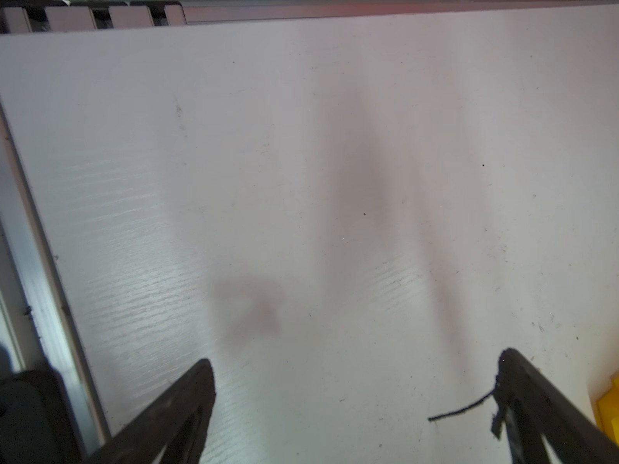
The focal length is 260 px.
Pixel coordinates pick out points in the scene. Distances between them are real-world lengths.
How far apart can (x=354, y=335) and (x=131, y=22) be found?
230 mm

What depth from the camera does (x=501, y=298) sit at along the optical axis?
0.686ft

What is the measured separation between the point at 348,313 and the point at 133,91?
0.578ft

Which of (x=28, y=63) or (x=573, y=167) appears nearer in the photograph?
(x=28, y=63)

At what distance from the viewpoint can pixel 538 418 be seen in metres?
0.061

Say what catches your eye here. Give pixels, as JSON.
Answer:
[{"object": "frayed black thread", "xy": [462, 410]}]

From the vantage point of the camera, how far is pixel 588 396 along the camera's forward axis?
23.2 cm

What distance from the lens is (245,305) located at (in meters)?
0.161

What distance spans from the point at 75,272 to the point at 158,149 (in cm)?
7.1

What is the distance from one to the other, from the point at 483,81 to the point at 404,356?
0.742 feet

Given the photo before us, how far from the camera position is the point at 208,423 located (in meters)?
0.087

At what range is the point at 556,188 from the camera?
231 millimetres

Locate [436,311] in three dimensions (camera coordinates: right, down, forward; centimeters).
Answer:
(9.9, 5.8, 19.3)

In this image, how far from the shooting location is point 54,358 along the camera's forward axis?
0.141m

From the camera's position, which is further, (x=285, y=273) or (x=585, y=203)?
(x=585, y=203)

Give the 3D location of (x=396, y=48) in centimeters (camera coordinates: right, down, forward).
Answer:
(6.8, -13.2, 19.2)

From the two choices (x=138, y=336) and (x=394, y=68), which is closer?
(x=138, y=336)

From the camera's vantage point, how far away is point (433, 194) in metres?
0.196
